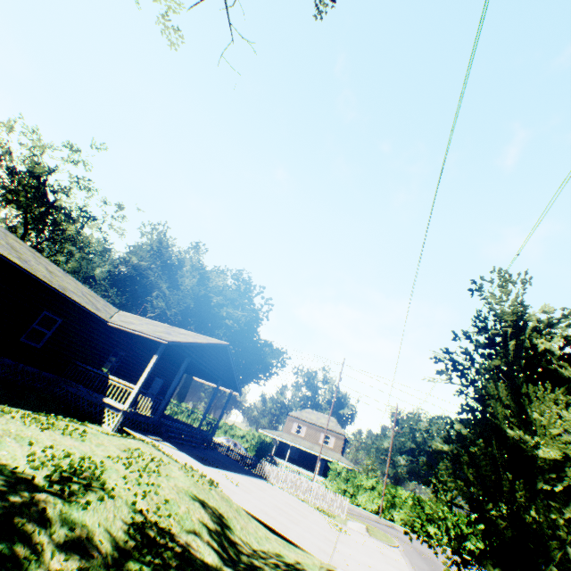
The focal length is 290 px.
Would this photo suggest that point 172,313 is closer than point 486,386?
No

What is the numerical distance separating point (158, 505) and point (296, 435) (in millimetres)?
47494

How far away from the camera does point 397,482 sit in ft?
251

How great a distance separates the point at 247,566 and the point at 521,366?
7.50m

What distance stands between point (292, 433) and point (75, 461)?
4840 centimetres

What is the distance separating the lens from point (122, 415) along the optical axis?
13375 millimetres

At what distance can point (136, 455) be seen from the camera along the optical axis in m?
9.05

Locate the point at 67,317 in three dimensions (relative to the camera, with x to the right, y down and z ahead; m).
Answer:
(-11.48, 1.67, 15.03)

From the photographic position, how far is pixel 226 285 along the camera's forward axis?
6581 centimetres

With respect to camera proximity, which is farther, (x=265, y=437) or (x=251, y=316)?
(x=251, y=316)

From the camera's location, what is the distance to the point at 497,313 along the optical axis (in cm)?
533

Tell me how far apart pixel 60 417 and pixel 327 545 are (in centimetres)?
1108

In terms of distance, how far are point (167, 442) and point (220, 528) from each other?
857 centimetres

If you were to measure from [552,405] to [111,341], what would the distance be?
20.1m

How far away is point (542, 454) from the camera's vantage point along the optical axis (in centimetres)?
371

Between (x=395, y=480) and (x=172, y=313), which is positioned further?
(x=395, y=480)

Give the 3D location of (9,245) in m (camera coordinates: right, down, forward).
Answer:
(-12.75, -1.83, 13.19)

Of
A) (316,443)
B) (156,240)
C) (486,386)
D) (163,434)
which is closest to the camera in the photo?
(486,386)

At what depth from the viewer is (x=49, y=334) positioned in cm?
1440

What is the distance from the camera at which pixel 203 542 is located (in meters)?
6.48

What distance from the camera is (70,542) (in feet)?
14.1

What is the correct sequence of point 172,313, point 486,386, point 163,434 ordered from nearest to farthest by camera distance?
point 486,386, point 163,434, point 172,313

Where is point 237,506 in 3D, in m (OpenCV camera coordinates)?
(-1.75, 8.10, 10.48)
